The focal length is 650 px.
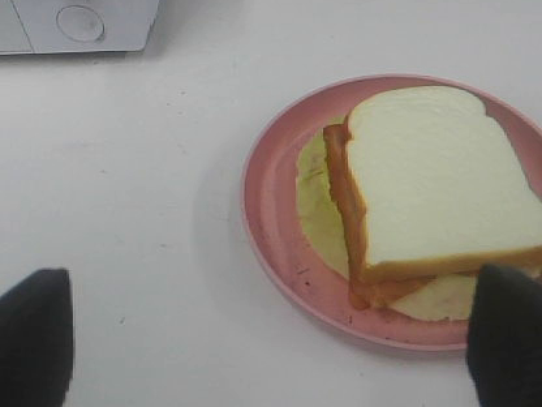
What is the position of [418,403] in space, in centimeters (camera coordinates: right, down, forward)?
(7.9, 10.6, 36.1)

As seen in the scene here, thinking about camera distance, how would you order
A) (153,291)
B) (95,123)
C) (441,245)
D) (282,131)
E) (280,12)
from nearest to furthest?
(441,245)
(153,291)
(282,131)
(95,123)
(280,12)

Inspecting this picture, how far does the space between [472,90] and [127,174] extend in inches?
9.91

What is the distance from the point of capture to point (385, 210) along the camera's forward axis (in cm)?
37.2

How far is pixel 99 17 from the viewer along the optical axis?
1.636ft

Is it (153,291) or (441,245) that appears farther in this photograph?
(153,291)

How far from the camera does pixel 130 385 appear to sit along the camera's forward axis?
0.377 meters

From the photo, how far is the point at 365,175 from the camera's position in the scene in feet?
1.274

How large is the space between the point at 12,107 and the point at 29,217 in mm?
116

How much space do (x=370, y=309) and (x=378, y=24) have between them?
0.904ft

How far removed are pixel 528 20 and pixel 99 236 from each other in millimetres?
393

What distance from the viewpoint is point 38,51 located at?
20.81 inches

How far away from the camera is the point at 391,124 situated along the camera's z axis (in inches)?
16.26

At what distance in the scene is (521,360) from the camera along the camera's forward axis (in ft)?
0.338

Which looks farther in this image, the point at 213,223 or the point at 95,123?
the point at 95,123

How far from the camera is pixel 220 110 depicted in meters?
0.502

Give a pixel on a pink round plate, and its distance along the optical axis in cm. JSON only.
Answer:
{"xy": [271, 204], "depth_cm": 43.2}

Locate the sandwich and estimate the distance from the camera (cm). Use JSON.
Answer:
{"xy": [441, 189], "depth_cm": 38.1}

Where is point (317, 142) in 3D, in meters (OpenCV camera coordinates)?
(0.031, -0.041, 0.434)
